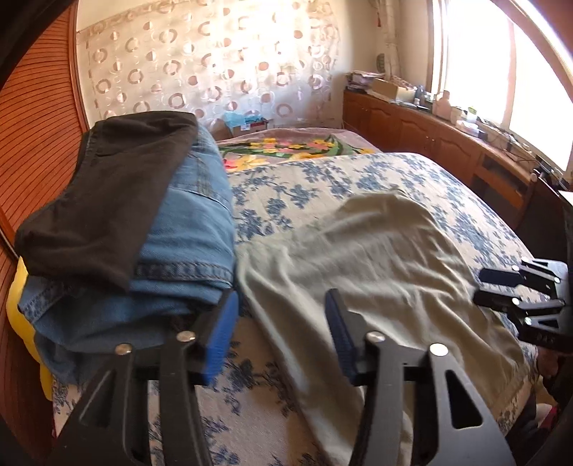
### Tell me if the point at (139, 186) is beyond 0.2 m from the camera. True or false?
false

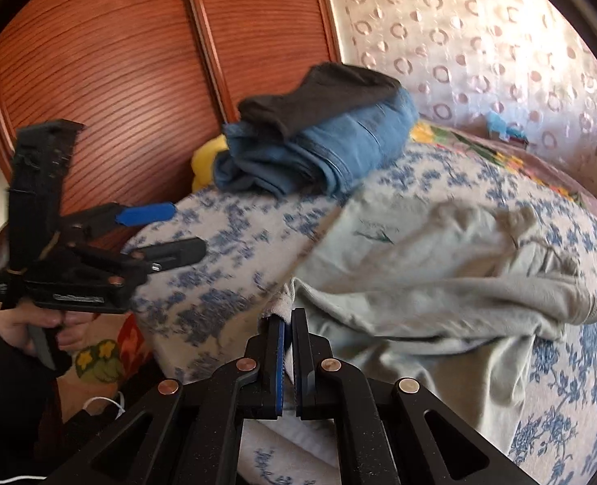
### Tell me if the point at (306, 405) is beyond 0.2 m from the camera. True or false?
false

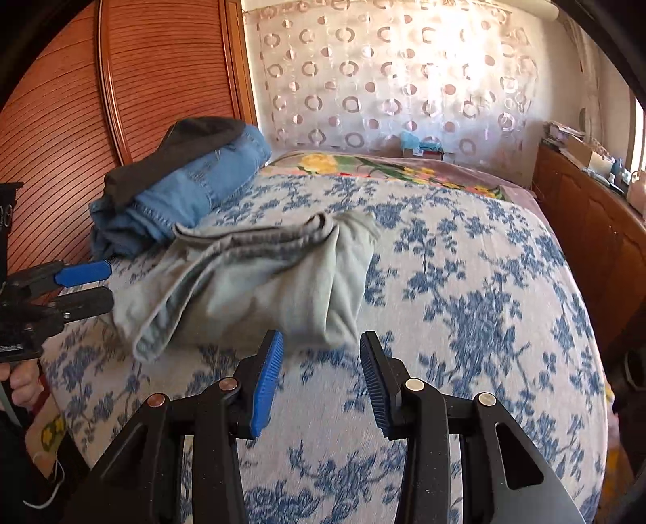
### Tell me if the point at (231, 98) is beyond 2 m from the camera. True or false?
false

